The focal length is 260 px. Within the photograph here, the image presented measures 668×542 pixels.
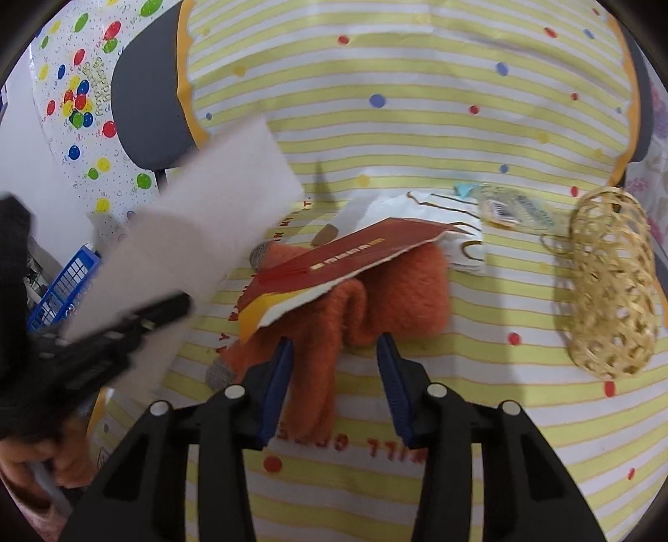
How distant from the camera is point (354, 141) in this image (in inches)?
9.32

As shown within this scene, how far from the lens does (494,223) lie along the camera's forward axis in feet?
0.67

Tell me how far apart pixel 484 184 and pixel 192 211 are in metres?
0.29

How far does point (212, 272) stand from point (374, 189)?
0.20 metres

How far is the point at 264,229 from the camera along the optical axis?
0.641ft

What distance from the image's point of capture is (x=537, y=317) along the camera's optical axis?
13.5 centimetres

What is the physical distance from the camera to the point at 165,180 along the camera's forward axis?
13.42 inches

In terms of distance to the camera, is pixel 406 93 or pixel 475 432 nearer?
pixel 475 432

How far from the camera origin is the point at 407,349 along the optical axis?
13.5cm

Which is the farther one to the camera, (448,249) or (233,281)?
(233,281)

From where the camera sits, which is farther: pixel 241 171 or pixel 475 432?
pixel 241 171

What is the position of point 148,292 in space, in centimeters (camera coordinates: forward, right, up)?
(13.5, -11.9, -0.7)

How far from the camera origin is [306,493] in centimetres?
9.5

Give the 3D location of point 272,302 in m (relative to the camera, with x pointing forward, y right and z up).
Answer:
(0.126, -0.031, -0.010)

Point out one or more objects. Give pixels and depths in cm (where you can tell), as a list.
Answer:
- clear plastic wrapper (514, 209)
- orange knitted glove (397, 300): 12.7 cm
- white crumpled wrapper (455, 217): 20.6 cm
- wicker tube (610, 284)

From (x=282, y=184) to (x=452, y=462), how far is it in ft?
0.67

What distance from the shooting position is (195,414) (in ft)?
0.22

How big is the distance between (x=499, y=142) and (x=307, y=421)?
0.30 meters
